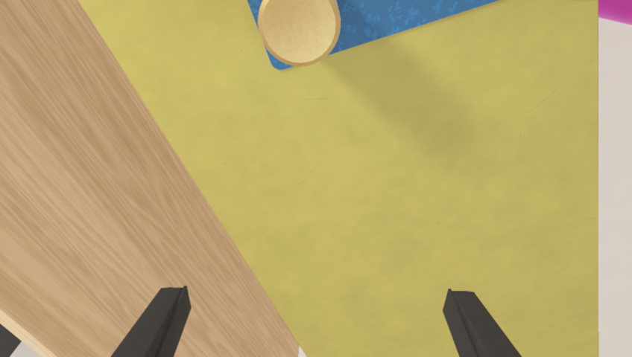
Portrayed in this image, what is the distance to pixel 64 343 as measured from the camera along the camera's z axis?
50.8 centimetres

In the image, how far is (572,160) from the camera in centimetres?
49.4

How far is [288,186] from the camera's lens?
52.2cm

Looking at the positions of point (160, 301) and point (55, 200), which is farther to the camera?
point (55, 200)

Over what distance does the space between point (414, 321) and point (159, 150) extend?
648 mm

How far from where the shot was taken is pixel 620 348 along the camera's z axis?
67.18 inches

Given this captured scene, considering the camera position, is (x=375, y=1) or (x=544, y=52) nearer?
(x=375, y=1)

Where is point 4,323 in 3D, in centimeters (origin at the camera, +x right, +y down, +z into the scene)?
(-38.0, 17.7, 45.9)

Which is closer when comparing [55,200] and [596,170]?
[596,170]

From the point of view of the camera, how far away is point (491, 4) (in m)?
0.400

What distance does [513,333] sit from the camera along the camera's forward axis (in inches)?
26.60

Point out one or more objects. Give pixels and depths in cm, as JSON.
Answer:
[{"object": "can", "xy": [299, 29], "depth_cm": 29.8}]

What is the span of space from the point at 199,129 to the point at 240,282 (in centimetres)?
65.7

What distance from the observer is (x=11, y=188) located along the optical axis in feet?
1.653

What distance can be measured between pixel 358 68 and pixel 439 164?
0.171 m

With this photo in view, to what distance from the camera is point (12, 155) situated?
519 mm

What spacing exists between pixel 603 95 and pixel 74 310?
1.386m

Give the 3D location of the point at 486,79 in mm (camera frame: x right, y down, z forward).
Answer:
(199, -117, 441)
